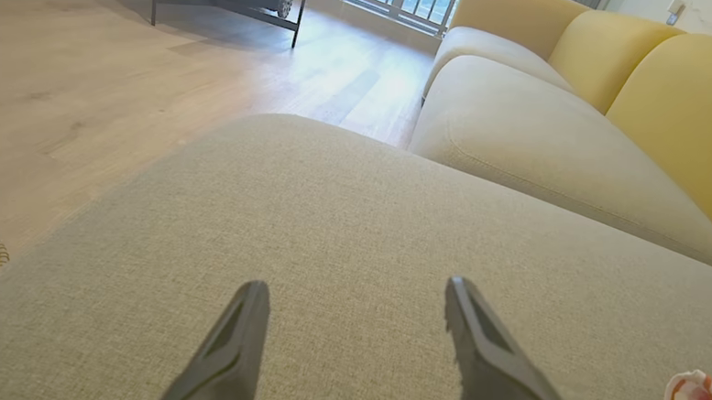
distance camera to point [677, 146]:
113 centimeters
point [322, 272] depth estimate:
28 centimeters
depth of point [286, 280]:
26 centimeters
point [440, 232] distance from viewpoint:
36 centimeters
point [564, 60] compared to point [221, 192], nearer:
point [221, 192]
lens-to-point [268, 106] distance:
160 centimeters
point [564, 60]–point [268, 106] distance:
164 centimeters
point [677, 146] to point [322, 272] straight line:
120 centimeters
